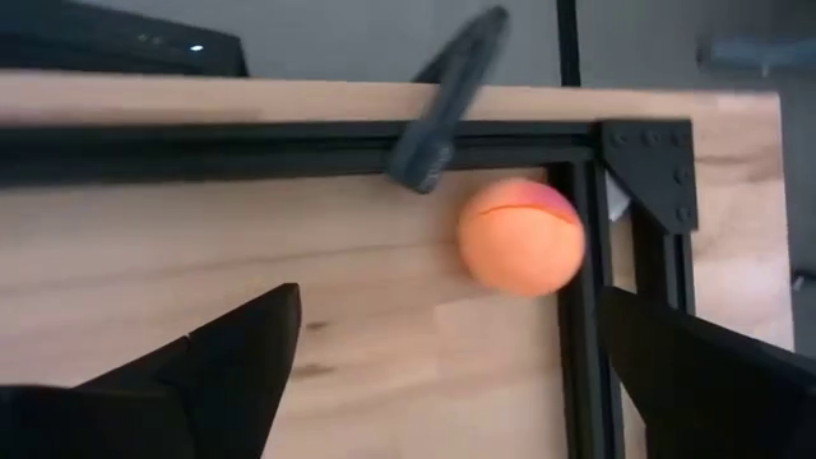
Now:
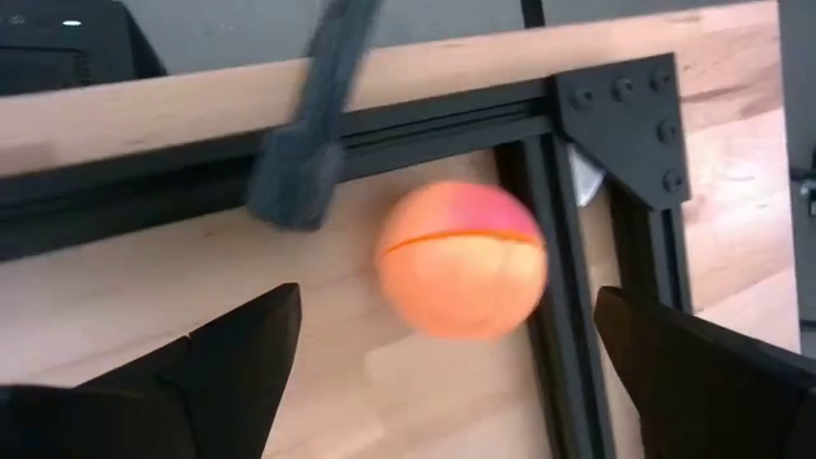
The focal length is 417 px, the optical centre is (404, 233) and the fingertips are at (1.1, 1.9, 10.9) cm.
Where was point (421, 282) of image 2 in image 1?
[495, 238]
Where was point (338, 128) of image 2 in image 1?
[454, 129]
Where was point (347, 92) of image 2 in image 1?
[466, 106]
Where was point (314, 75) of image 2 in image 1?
[445, 93]
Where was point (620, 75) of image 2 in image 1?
[649, 128]
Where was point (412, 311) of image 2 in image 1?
[484, 262]
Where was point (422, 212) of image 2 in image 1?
[499, 193]
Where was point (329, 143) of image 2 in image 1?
[449, 137]
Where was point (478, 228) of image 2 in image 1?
[541, 205]
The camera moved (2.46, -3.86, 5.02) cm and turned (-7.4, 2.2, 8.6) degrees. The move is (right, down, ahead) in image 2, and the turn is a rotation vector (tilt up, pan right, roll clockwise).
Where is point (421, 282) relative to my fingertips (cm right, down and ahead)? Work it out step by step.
Same point in image 1: (495, 238)
Lens distortion: small
Without the rotation = (495, 238) rotated by (7.4, -2.2, -8.6) degrees = (475, 172)
Parallax in y = 172 - 282 = -110 px
Pixels from centre = 172 - 233 = -61 px
Depth = (focal length * move down - pixels from centre * move ahead) / parallax = (417 * (-3.86) - (-61) * 5.02) / (-110) = (-1609.62 - (-306.22)) / (-110) = -1303.4 / (-110) = 11.8 cm
Right of the camera = (x - centre x) * depth / focal length = (421 - 404) * 11.8 / 417 = 0.5 cm
Down from the camera = (y - centre y) * depth / focal length = (282 - 233) * 11.8 / 417 = 1.4 cm
Offset = (right, down, depth) - fingertips = (0.5, 1.4, 11.8) - (1.1, 1.9, 10.9) = (-0.6, -0.5, 0.9) cm
Between the fingers? maybe
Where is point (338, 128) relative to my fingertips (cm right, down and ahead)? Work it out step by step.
Same point in image 1: (454, 129)
Lens distortion: small
Without the rotation = (454, 129) rotated by (7.4, -2.2, -8.6) degrees = (419, 65)
Parallax in x = 419 - 338 = 81 px
Pixels from centre = 419 - 404 = 15 px
Depth = (focal length * move right - pixels from centre * move ahead) / parallax = (417 * 2.46 - 15 * 5.02) / 81 = (1025.82 - 75.3) / 81 = 950.52 / 81 = 11.7 cm
Right of the camera = (x - centre x) * depth / focal length = (338 - 404) * 11.7 / 417 = -1.9 cm
Down from the camera = (y - centre y) * depth / focal length = (128 - 233) * 11.7 / 417 = -2.9 cm
Offset = (right, down, depth) - fingertips = (-1.9, -2.9, 11.7) - (1.1, 1.9, 10.9) = (-3.0, -4.8, 0.8) cm
Between the fingers? no
